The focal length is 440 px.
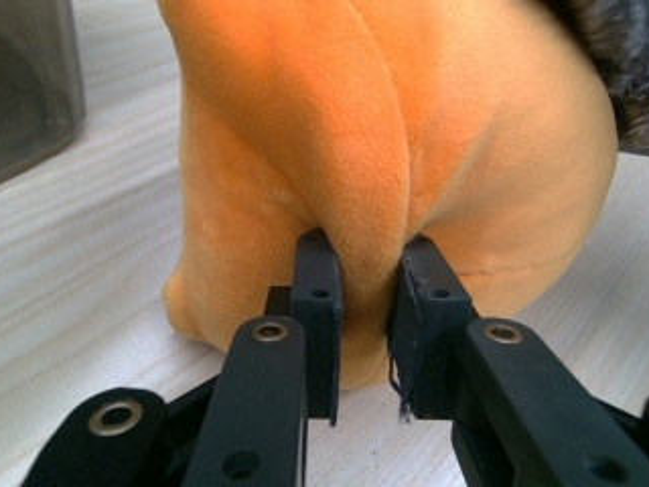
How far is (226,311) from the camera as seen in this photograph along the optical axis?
0.105m

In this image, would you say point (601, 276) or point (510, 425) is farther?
point (601, 276)

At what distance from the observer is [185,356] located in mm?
147

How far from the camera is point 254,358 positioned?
2.52 inches

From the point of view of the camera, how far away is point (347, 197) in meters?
0.080

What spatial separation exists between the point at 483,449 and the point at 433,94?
0.192 feet

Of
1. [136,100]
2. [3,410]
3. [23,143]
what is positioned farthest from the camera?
[136,100]

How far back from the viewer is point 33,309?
145mm

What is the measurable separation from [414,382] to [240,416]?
0.034 m

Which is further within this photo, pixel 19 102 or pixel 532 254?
pixel 19 102

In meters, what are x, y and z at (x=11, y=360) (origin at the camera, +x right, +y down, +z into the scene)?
(-0.097, 0.036, 0.135)

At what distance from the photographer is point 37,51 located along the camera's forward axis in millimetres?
154

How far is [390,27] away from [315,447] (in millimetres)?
122

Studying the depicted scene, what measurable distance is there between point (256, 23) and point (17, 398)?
128 millimetres

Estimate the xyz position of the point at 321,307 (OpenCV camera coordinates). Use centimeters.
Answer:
(-0.1, 1.0, 7.2)

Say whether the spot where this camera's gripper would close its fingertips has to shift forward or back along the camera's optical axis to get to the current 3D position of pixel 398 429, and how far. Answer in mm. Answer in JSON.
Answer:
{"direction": "forward", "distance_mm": 37}

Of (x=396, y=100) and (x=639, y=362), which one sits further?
(x=639, y=362)

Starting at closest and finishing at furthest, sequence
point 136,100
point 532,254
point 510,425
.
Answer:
point 510,425
point 532,254
point 136,100

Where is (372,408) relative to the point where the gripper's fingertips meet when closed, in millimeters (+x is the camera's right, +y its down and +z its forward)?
(6, 51, 39)

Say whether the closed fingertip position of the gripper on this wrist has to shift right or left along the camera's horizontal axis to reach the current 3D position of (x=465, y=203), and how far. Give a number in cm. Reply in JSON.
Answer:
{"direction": "right", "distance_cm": 1.9}

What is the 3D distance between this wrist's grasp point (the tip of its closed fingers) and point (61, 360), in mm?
102

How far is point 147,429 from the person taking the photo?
0.055 meters

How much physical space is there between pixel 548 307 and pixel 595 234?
6.4 centimetres

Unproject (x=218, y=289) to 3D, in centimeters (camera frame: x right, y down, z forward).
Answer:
(-2.5, 1.1, 10.3)

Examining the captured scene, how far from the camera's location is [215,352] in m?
0.150

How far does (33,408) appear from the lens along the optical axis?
0.423ft

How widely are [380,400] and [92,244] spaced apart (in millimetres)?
120
